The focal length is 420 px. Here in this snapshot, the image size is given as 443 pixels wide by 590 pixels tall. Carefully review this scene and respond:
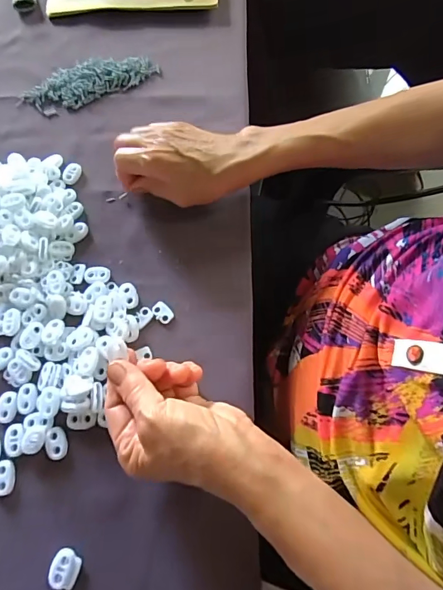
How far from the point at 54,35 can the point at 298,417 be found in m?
0.489

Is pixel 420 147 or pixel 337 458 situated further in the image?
pixel 420 147

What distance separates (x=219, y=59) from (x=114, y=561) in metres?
0.461

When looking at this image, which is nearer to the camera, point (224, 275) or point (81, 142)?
point (224, 275)

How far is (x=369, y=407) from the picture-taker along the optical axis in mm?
287

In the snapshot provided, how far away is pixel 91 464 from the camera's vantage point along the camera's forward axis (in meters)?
0.334

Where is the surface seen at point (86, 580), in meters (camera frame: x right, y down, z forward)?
(-0.092, 0.187, 0.317)

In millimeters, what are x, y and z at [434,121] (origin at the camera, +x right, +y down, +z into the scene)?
(177, -147, 328)

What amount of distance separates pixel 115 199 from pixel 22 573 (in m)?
0.290

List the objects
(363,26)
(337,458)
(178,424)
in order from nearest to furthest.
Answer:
(178,424)
(337,458)
(363,26)

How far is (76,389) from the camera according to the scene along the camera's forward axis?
13.15 inches

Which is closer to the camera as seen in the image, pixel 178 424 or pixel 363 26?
pixel 178 424

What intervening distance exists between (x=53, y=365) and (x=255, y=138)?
0.249 m

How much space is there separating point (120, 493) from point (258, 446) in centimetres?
12.3

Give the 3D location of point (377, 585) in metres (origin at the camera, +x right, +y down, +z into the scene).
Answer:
(0.084, 0.152, 0.257)

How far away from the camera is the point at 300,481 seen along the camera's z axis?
272 millimetres

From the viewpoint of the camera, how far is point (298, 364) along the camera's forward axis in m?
0.354

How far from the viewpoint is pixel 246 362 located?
349 mm

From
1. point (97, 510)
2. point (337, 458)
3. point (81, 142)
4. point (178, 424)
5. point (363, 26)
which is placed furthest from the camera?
point (363, 26)

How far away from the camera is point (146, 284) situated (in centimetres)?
36.5

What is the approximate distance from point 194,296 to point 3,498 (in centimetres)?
20.2

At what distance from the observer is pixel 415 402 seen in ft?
0.845

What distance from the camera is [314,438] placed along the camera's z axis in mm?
322
